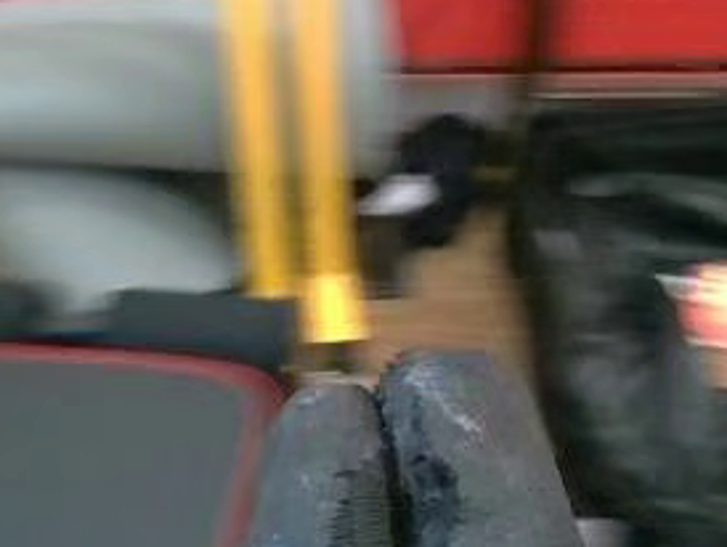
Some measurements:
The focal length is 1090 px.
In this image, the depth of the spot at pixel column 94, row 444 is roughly 56.4cm.
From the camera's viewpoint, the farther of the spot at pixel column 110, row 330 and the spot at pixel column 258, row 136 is the spot at pixel column 258, row 136.
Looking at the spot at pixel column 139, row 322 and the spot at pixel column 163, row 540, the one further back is the spot at pixel column 139, row 322.
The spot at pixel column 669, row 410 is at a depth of 94.6cm.
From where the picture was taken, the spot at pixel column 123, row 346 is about 64.3cm away.
